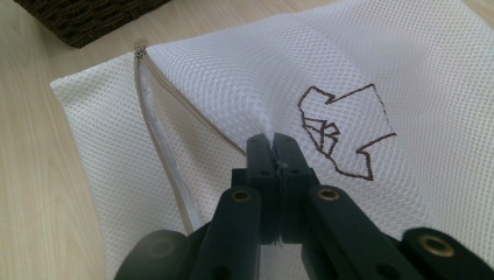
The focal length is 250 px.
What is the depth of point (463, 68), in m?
0.212
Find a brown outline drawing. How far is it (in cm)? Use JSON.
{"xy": [331, 97], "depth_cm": 18.2}
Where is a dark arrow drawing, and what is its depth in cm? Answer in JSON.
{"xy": [345, 124], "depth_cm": 17.7}
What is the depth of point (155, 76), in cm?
17.5
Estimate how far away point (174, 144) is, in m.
0.178
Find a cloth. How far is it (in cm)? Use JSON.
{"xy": [385, 51], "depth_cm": 22.5}
